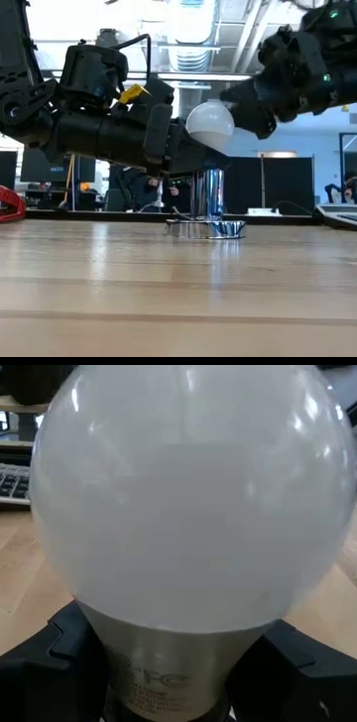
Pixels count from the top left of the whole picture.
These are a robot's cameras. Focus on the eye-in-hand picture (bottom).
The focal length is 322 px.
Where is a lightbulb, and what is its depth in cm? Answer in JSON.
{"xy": [193, 514], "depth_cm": 4.7}
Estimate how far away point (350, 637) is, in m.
0.190
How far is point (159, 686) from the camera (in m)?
0.069
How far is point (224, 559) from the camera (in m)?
0.050
